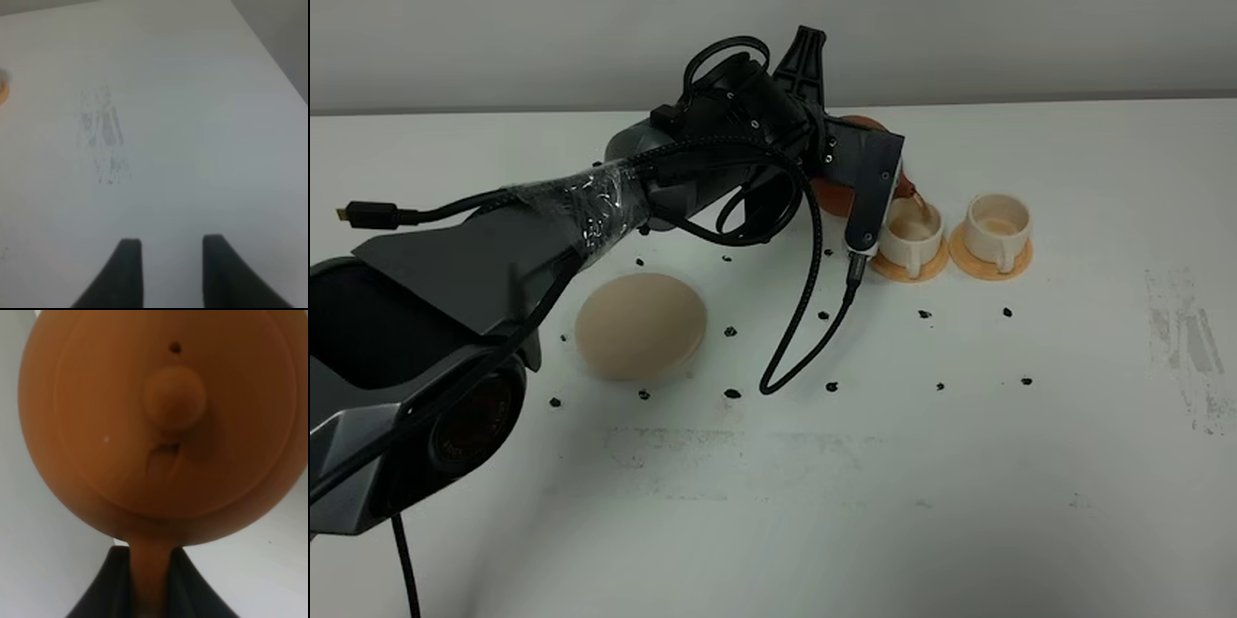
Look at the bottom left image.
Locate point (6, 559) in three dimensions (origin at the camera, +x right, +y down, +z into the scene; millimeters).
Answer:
(-121, 79, 319)

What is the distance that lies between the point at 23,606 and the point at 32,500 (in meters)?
0.088

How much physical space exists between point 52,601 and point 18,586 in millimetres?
38

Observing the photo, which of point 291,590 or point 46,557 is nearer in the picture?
point 291,590

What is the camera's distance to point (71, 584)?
14.24 inches

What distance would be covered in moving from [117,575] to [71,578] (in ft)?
0.974

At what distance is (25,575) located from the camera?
13.02 inches

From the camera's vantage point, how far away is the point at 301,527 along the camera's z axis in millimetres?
183

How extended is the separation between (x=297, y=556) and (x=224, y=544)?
4.2 cm

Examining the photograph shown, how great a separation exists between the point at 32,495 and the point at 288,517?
22.9cm

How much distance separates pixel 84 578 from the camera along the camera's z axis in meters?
0.371

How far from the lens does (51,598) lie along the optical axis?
34.7 centimetres

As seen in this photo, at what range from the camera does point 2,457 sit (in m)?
0.324

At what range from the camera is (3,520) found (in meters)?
0.321

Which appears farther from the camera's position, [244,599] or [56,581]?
[56,581]

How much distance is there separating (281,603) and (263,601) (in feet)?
0.035

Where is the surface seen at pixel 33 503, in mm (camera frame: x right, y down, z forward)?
(-106, 35, 341)

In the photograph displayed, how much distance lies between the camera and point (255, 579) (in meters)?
0.214

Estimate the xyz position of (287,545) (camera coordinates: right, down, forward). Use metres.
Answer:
(0.064, 0.039, 0.192)

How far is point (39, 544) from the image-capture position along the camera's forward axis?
1.126 feet

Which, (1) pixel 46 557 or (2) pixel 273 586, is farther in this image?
(1) pixel 46 557
